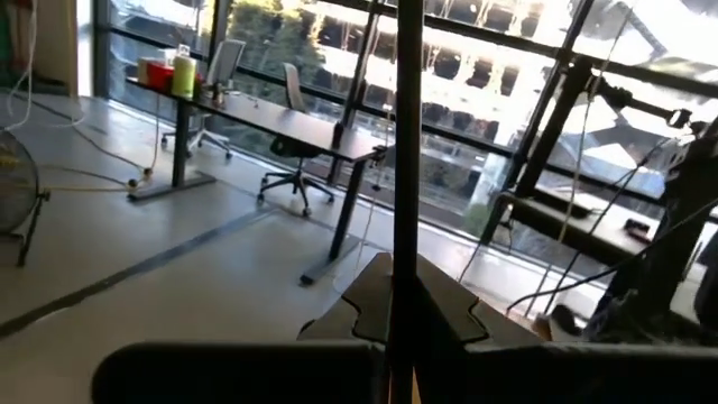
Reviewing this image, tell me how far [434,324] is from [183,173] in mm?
2970

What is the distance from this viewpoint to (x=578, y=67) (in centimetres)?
94.4

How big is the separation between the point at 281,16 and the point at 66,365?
10.319 ft

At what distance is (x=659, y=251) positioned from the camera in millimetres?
521

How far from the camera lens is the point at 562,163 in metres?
2.972

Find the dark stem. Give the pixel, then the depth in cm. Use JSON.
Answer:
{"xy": [405, 168], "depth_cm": 8.6}

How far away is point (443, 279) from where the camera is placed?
85 millimetres

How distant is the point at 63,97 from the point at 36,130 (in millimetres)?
1220

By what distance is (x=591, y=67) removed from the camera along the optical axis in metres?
0.932

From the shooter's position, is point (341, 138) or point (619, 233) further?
point (341, 138)

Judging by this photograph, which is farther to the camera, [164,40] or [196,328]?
[164,40]

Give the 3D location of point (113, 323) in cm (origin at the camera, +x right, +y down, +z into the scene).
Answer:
(-101.6, 48.2, 146.8)

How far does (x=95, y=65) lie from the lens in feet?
13.411

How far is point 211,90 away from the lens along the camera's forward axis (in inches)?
88.98

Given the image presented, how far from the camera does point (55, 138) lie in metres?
2.929

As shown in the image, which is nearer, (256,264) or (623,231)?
(623,231)

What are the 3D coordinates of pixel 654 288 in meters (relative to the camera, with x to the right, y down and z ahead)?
(0.420, 0.120, 0.516)

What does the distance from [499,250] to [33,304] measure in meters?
3.096
